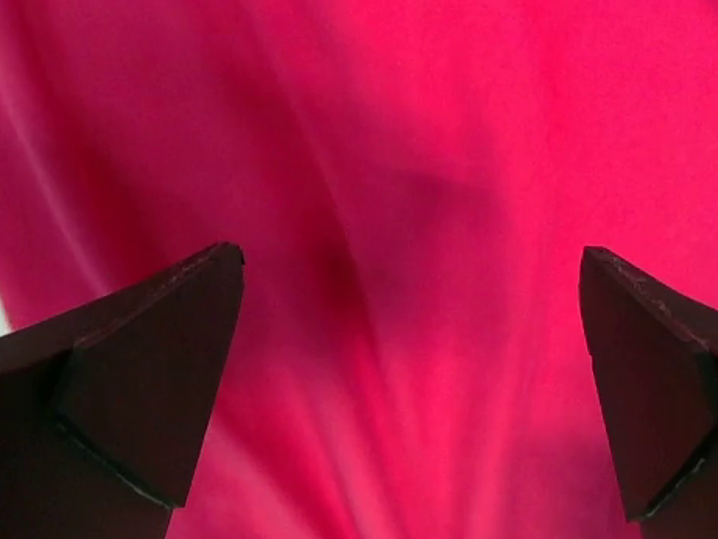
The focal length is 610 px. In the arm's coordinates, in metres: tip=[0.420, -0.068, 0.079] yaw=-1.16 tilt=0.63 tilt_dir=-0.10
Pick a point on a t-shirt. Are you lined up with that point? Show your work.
T-shirt: at (415, 55)
Spot straight below the gripper: (357, 187)
Error right in the picture ≈ 0.018 m
Error up in the picture ≈ 0.042 m
Picture right, in the arm's axes = (cos(yaw), sin(yaw)) = (cos(-1.16), sin(-1.16)) = (0.399, -0.917)
Picture up, in the arm's axes = (-sin(yaw), cos(yaw)) = (0.917, 0.399)
Move = error right * picture right + error up * picture up = 0.018 * (0.399, -0.917) + 0.042 * (0.917, 0.399) = (0.046, 0.000) m
Target = tip + move = (0.420, -0.068) + (0.046, 0.000) = (0.466, -0.068) m
Length of the move = sqrt(0.046^2 + 0.000^2) = 0.046 m
Lined up (within 0.02 m)? 0.046 >= 0.02, so no
